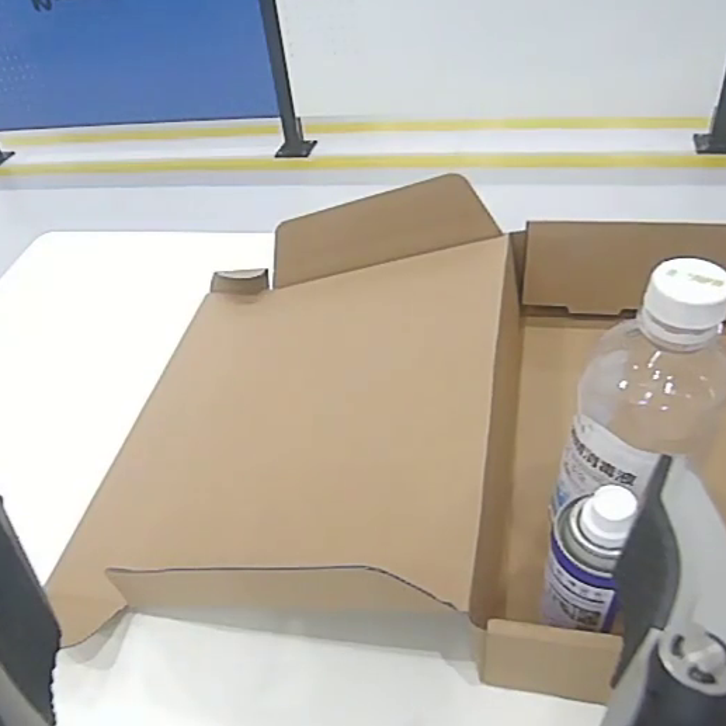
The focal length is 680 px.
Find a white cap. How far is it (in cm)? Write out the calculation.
Position in the image: (688, 297)
Opposite edges: (675, 334), (700, 260)
Size in pixels = sqrt((700 - 675)^2 + (334 - 260)^2) = 78 px
True size ≈ 3.1 cm
Distance from the camera = focal length * true size / size in pixels = 680 * 3.1 / 78 = 27.0 cm
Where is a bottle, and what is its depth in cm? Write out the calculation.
Position in the image: (656, 378)
Opposite edges: (584, 371), (720, 416)
Size in pixels = sqrt((720 - 584)^2 + (416 - 371)^2) = 143 px
True size ≈ 5.6 cm
Distance from the camera = focal length * true size / size in pixels = 680 * 5.6 / 143 = 26.6 cm
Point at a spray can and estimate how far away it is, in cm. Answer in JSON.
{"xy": [587, 538], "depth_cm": 27.9}
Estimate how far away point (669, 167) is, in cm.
203.0
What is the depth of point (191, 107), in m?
2.60
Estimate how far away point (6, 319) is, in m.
0.64
